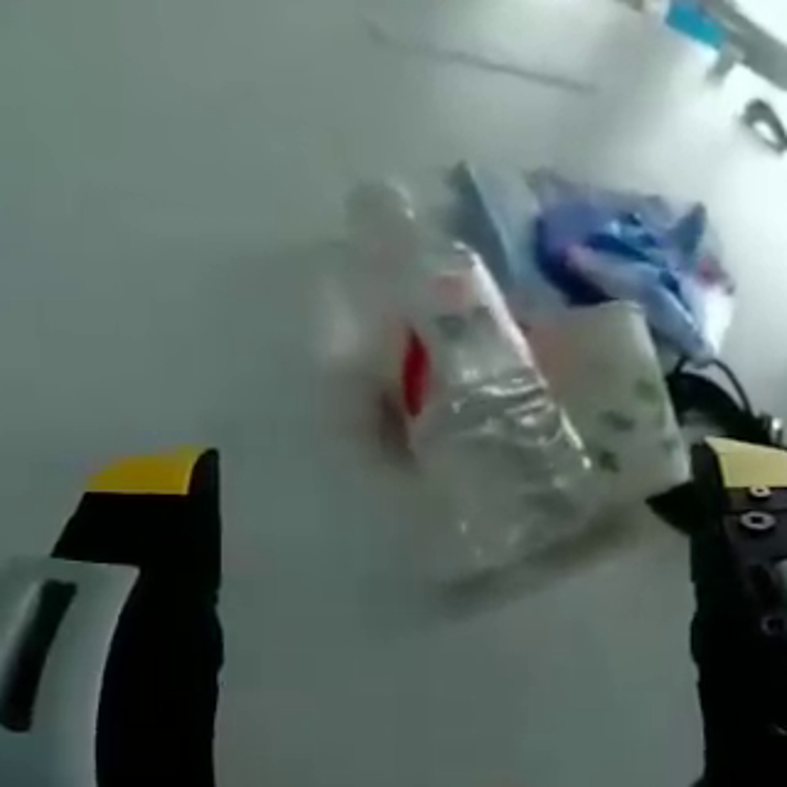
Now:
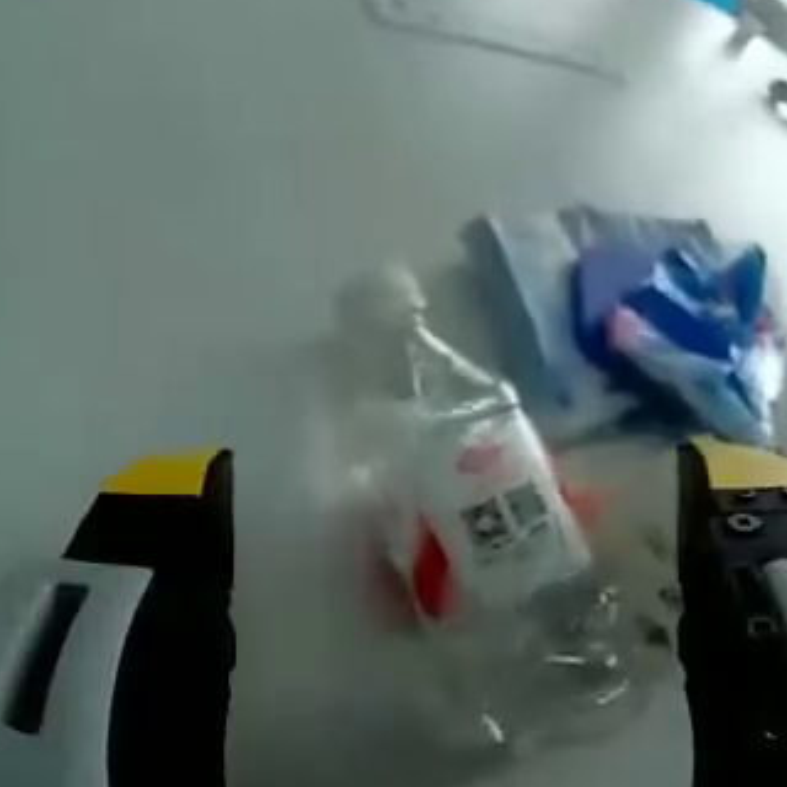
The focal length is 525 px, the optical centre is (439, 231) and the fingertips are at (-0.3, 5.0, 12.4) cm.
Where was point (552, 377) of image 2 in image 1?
[520, 291]
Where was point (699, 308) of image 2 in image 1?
[648, 250]
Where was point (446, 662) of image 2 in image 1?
[435, 497]
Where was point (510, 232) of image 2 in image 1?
[483, 180]
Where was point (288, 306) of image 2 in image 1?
[289, 233]
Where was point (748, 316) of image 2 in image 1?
[691, 255]
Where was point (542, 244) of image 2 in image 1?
[511, 195]
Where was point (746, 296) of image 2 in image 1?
[690, 243]
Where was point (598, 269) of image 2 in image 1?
[560, 220]
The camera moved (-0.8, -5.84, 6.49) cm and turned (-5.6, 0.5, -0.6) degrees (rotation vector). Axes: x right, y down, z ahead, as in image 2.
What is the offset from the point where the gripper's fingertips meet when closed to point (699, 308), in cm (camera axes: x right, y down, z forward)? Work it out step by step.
Match in image 1: (648, 250)
Lens distortion: large, but it has little effect on this depth
With the camera's turn undone = (648, 250) rotated by (5.6, -0.5, 0.6) degrees = (643, 201)
Disparity in y = 201 - 308 = -107 px
Pixels from centre = 201 - 231 = -30 px
Depth = (focal length * move down - pixels from centre * move ahead) / disparity = (525 * (-5.84) - (-30) * 6.49) / (-107) = (-3066 - (-194.7)) / (-107) = -2871.3 / (-107) = 26.8 cm
Right of the camera: about 14.6 cm
Down from the camera: about 4.4 cm
From the fingertips = (right, down, depth) - fingertips = (14.6, 4.4, 26.8) - (-0.3, 5.0, 12.4) = (14.9, -0.6, 14.4) cm
Between the fingers? no
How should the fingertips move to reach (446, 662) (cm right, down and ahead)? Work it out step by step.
Match in image 1: (435, 497)
Lens distortion: too large to triangulate
Depth by eye: about 13.4 cm
Right of the camera: about 0.2 cm
Down from the camera: about 14.7 cm
From the fingertips = (right, down, depth) - fingertips = (0.2, 14.7, 13.4) - (-0.3, 5.0, 12.4) = (0.5, 9.7, 1.0) cm
Between the fingers? no
